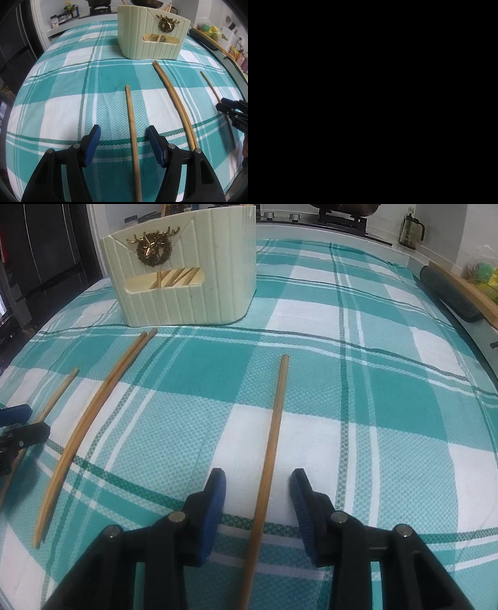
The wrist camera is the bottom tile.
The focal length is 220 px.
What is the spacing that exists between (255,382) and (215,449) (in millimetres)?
61

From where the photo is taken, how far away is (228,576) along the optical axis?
8.9cm

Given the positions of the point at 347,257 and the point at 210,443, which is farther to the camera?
the point at 347,257

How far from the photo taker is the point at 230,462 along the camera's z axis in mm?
129

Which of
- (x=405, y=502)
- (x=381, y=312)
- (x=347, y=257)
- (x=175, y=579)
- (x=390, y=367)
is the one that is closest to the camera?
(x=175, y=579)

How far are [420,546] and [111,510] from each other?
0.524 ft

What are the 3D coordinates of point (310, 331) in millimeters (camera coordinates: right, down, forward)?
(62, -76, 210)

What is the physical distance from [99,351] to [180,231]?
0.16 meters

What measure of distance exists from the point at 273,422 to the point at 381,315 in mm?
227

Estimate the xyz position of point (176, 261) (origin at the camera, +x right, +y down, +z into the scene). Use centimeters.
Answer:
(-6.8, -13.4, 16.6)

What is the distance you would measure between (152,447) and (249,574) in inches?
3.86

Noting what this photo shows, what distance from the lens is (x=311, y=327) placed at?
0.22 metres

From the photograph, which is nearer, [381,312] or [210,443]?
[210,443]

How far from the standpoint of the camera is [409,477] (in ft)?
0.37

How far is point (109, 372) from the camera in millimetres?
188

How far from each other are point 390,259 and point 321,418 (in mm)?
635

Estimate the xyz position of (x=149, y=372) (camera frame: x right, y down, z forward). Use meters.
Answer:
(-0.087, -0.030, 0.181)

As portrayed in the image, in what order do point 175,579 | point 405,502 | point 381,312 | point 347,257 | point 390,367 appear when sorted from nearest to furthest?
1. point 175,579
2. point 405,502
3. point 390,367
4. point 381,312
5. point 347,257

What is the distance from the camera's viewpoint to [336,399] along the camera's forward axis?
0.512ft

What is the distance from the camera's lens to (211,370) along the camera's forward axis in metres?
0.18

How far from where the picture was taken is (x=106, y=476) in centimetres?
12.3

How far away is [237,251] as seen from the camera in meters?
0.17

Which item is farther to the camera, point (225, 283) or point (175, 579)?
point (225, 283)
